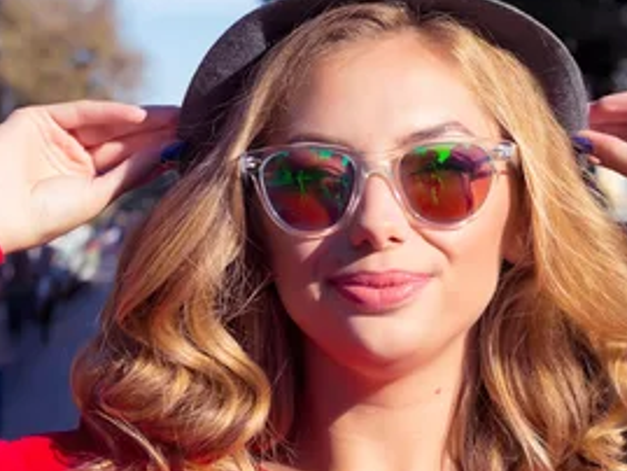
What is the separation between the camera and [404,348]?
7.49 ft

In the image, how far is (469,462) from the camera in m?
2.37

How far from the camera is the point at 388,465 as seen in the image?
236cm

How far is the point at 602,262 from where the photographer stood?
2.43 m

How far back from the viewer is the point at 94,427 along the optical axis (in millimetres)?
2392

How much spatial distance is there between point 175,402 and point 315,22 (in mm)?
537

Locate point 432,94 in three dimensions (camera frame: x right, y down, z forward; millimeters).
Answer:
(155, -183, 2325)

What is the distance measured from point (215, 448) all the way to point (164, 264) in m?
0.26

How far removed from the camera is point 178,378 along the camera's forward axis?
7.85ft

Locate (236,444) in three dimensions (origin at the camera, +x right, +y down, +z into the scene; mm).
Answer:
(-100, 271, 2327)

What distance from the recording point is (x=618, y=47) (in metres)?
35.2

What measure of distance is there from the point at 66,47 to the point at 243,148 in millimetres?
64228

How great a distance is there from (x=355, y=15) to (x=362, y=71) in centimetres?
10

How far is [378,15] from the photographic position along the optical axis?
93.5 inches

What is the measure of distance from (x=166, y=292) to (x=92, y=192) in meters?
0.17

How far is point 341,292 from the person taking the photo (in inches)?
89.2

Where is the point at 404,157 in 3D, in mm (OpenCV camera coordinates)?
(116, -99, 2276)

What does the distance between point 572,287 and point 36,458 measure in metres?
0.74
